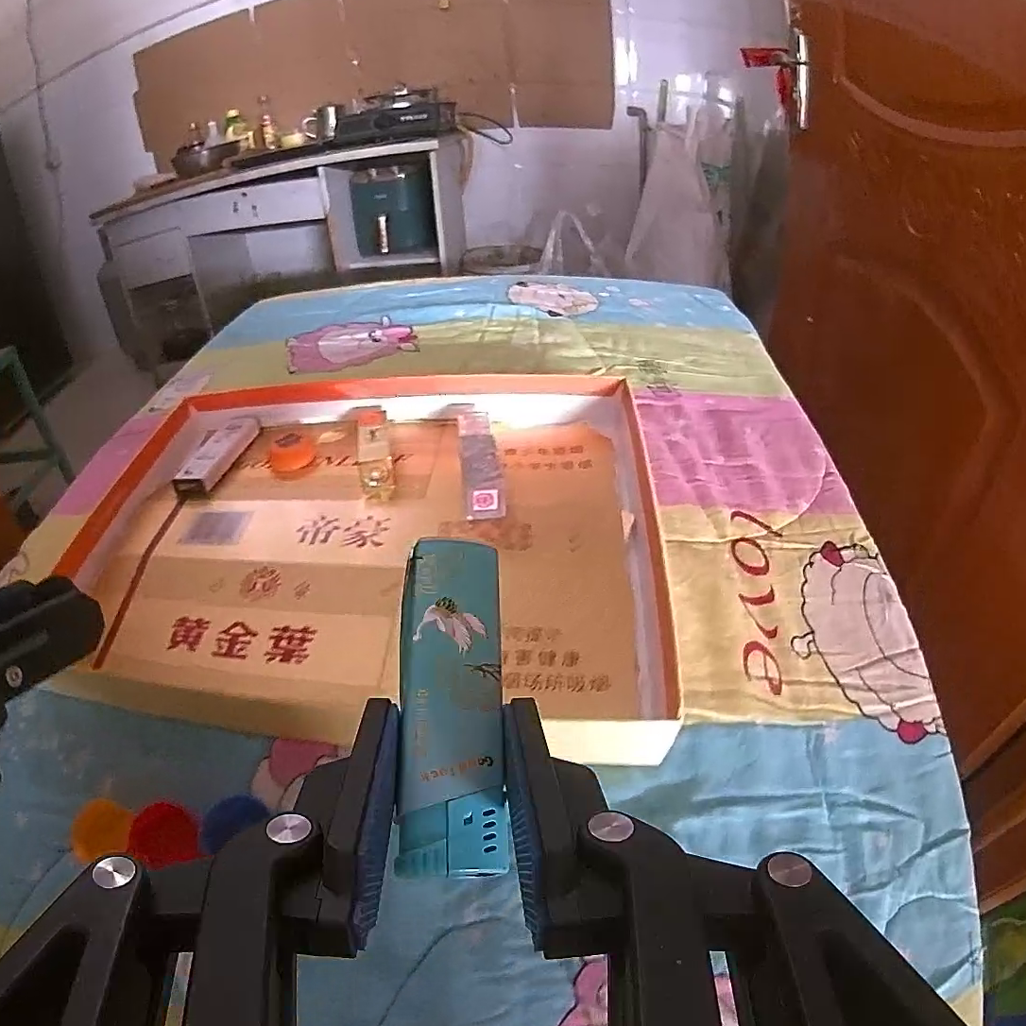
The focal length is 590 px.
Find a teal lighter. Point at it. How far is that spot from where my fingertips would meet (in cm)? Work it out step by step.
Where the fingertips would meet: at (460, 726), depth ≈ 12.9 cm
Teal lighter: at (453, 807), depth ≈ 10.9 cm
Forward = object depth - fingertip depth = 10.9 - 12.9 = -2.0 cm
Right of the fingertips ≈ -0.2 cm
Down from the fingertips ≈ 1.1 cm
Distance = sqrt(forward^2 + right^2 + down^2) = sqrt((-2.0)^2 + (-0.2)^2 + 1.1^2) = 2.3 cm
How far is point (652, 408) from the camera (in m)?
0.364
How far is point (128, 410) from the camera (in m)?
1.905
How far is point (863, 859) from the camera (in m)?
0.155
